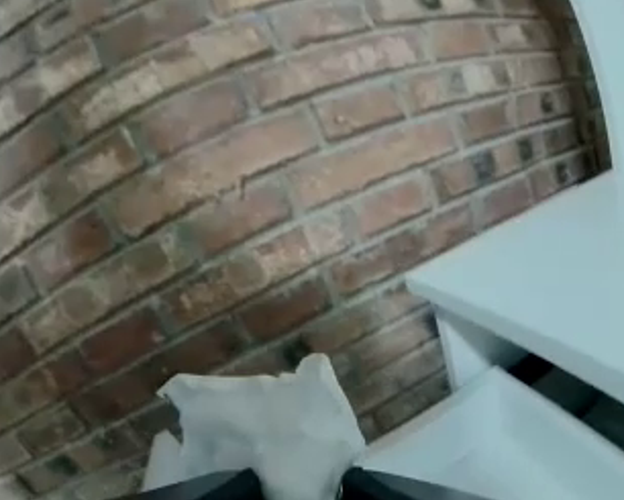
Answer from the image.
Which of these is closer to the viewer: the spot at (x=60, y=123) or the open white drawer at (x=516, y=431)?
The open white drawer at (x=516, y=431) is nearer the lens.
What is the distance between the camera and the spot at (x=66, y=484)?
The camera is 29.4cm from the spot at (x=66, y=484).
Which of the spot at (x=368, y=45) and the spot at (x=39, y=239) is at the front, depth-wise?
The spot at (x=39, y=239) is nearer.
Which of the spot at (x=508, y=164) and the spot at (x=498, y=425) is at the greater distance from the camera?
The spot at (x=508, y=164) is more distant.
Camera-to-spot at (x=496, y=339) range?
The depth is 27.8cm.
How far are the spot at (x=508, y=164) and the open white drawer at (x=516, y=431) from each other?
It's about 37.1cm.
